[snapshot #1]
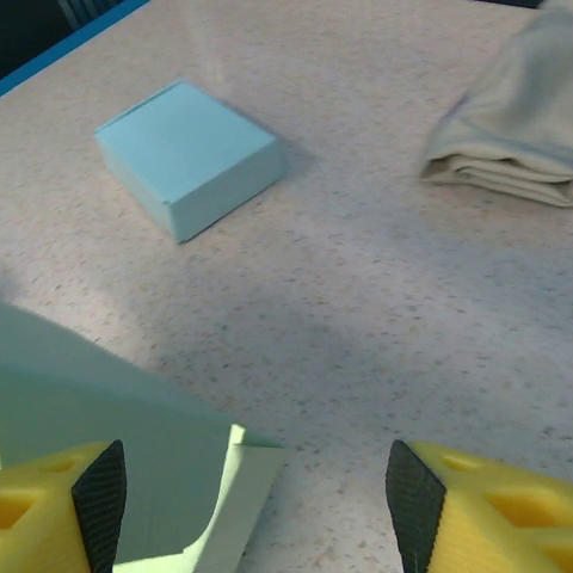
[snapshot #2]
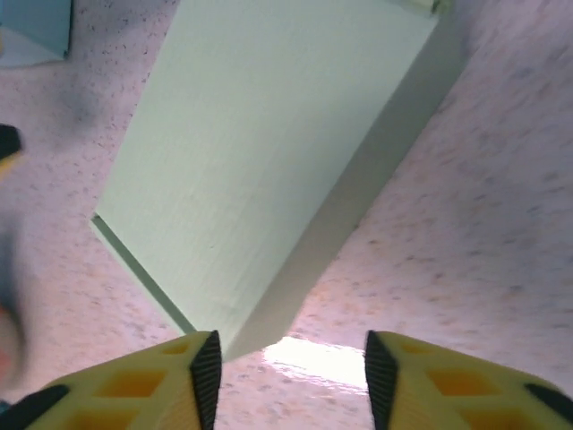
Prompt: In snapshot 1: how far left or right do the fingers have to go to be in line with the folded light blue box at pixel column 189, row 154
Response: left 5.1 cm

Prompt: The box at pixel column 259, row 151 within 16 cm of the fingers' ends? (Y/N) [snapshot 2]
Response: Y

